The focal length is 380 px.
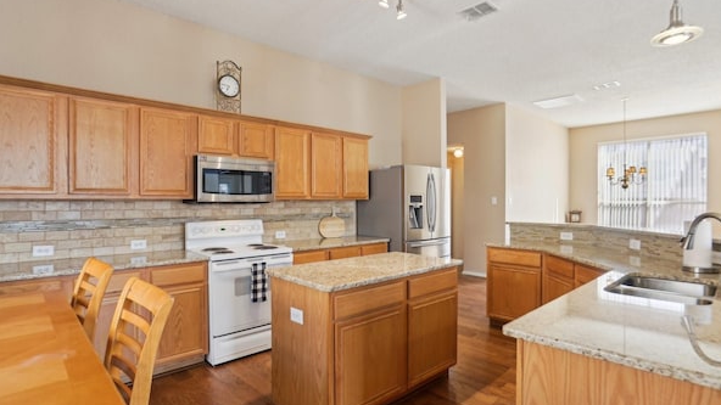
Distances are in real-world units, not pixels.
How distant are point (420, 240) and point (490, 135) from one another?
2883 mm

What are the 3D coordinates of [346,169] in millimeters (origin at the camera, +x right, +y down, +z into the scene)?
(-162, -390, 4520)

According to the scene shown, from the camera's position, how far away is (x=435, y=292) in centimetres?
263

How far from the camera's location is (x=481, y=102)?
6338 millimetres

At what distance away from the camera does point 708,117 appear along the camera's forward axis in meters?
6.81

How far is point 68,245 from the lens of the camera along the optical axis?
9.71 ft

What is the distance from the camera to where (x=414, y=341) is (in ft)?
8.16

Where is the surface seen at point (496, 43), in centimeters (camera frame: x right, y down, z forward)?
(143, -168, 398)

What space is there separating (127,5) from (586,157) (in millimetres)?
8675

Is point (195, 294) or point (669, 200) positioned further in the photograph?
point (669, 200)

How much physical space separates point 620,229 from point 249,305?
3.31 meters

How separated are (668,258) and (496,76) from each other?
3109 mm

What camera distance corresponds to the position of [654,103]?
6.35 m

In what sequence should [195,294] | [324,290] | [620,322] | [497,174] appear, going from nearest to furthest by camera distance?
[620,322], [324,290], [195,294], [497,174]

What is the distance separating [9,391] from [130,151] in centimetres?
239

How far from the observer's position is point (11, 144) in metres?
2.54

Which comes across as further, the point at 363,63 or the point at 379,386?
the point at 363,63

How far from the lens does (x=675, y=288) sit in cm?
206

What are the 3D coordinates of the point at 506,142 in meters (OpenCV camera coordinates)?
(2.43, -1.00, 6.31)

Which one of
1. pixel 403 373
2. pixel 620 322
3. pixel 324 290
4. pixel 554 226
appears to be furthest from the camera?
pixel 554 226

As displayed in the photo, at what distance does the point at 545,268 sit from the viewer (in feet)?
11.7

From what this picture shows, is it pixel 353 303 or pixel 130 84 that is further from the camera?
pixel 130 84

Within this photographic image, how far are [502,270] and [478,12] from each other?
2473mm
